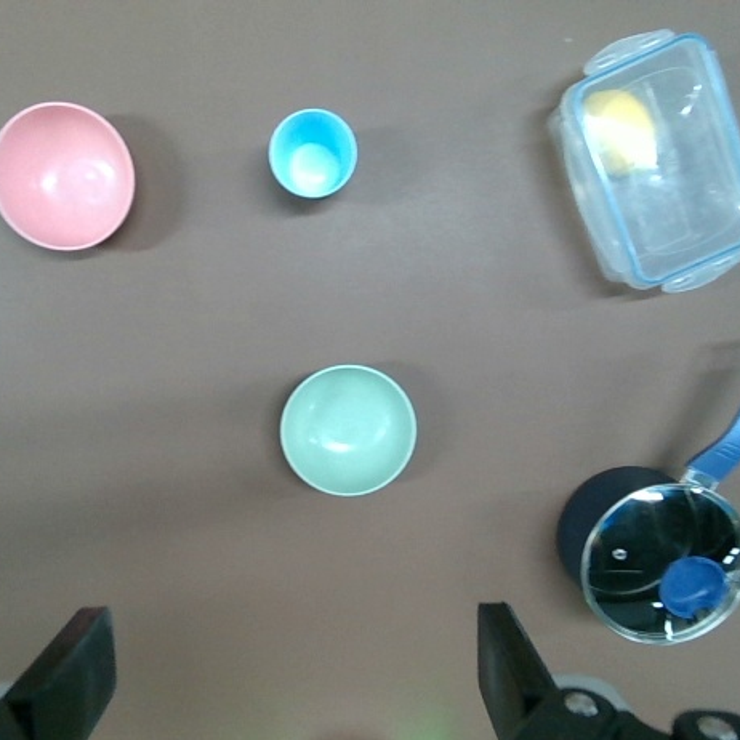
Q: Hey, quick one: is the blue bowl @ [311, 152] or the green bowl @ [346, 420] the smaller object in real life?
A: the blue bowl
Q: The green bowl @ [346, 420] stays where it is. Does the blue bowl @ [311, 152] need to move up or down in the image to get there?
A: down
